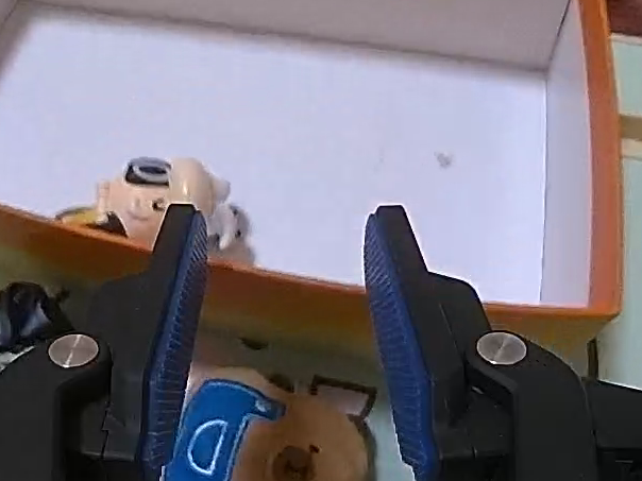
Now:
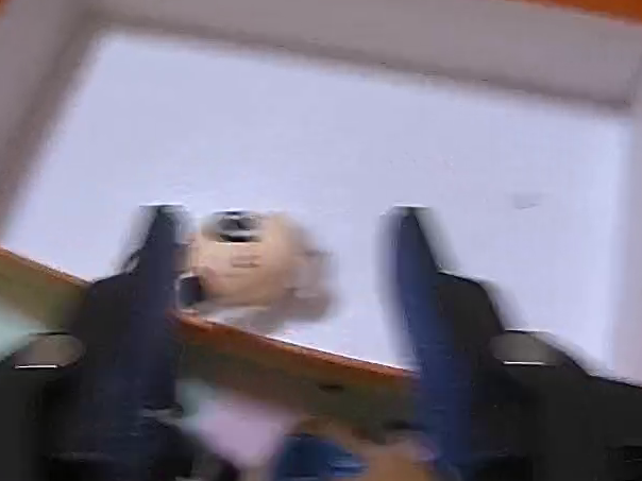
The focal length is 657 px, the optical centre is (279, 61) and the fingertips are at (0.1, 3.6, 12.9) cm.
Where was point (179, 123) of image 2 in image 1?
[104, 95]
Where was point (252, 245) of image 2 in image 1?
[169, 187]
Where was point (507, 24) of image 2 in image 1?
out of view
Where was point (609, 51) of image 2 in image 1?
[527, 12]
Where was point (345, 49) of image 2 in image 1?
[270, 23]
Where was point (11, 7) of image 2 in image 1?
out of view
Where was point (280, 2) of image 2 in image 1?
out of view
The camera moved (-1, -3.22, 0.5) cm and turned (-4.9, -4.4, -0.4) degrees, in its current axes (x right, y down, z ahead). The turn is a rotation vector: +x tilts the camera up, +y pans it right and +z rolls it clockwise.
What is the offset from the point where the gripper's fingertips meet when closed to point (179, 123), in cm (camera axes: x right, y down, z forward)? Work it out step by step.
In image 1: (104, 95)
Lens distortion: small
Corrected for the turn = (104, 95) rotated by (4.9, 4.4, 0.4) degrees = (157, 38)
Parallax in y = 38 − 123 = -85 px
Pixels from centre = 38 − 61 = -23 px
Depth = (focal length × move down − pixels from centre × move ahead) ÷ parallax = (657 × (-3.22) − (-23) × 0.5) ÷ (-85) = (-2115.54 − (-11.5)) ÷ (-85) = -2104.04 ÷ (-85) = 24.8 cm
Right of the camera = (x − centre x) × depth ÷ focal length = (179 − 279) × 24.8 ÷ 657 = -3.8 cm
Down from the camera = (y − centre y) × depth ÷ focal length = (123 − 61) × 24.8 ÷ 657 = 2.3 cm
Offset = (right, down, depth) − fingertips = (-3.8, 2.3, 24.8) − (0.1, 3.6, 12.9) = (-3.9, -1.3, 11.9) cm
Between the fingers? no
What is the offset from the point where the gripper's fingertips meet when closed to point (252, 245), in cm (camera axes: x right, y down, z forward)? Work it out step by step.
In image 1: (169, 187)
Lens distortion: small
Corrected for the turn = (169, 187) rotated by (4.9, 4.4, 0.4) degrees = (221, 128)
Parallax in y = 128 − 245 = -117 px
Pixels from centre = 128 − 61 = 67 px
Depth = (focal length × move down − pixels from centre × move ahead) ÷ parallax = (657 × (-3.22) − 67 × 0.5) ÷ (-117) = (-2115.54 − 33.5) ÷ (-117) = -2149.04 ÷ (-117) = 18.4 cm
Right of the camera ≈ -0.8 cm
Down from the camera ≈ 5.3 cm
Offset = (right, down, depth) − fingertips = (-0.8, 5.3, 18.4) − (0.1, 3.6, 12.9) = (-0.9, 1.7, 5.5) cm
Between the fingers? no
